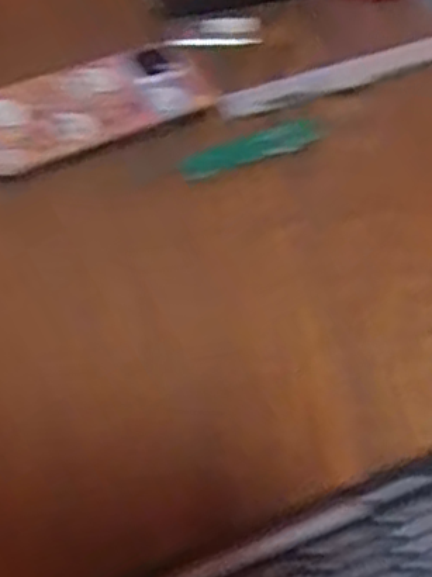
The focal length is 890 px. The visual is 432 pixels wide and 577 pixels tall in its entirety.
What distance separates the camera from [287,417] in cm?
40.8

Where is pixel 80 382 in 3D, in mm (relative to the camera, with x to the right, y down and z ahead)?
(-63, 44, 425)

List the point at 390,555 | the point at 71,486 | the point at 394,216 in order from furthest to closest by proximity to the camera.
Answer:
the point at 394,216 > the point at 71,486 > the point at 390,555

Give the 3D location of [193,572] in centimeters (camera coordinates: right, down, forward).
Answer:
(-0.9, 11.1, 35.3)

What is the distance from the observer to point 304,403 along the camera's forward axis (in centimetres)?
41.2

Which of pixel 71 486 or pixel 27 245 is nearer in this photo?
pixel 71 486

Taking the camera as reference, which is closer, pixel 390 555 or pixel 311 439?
pixel 390 555

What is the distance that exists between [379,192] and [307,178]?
0.136 feet

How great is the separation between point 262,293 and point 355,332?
0.179ft

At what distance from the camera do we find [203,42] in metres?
0.555

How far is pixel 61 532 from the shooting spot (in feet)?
1.213

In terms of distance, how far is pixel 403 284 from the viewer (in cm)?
45.0

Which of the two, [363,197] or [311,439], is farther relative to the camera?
[363,197]

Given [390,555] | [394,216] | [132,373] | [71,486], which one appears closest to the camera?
[390,555]

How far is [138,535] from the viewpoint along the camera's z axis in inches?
14.49

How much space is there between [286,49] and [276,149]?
0.289 ft

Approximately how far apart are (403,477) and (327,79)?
26.6 centimetres

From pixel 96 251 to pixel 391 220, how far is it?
0.160 metres

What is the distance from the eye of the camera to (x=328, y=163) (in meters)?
0.504

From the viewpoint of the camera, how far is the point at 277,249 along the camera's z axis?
18.71 inches

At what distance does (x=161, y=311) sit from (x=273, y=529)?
5.43 inches

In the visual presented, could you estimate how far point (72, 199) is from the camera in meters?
0.496

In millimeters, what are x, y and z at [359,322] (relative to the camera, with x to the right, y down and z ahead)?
(71, 17, 439)
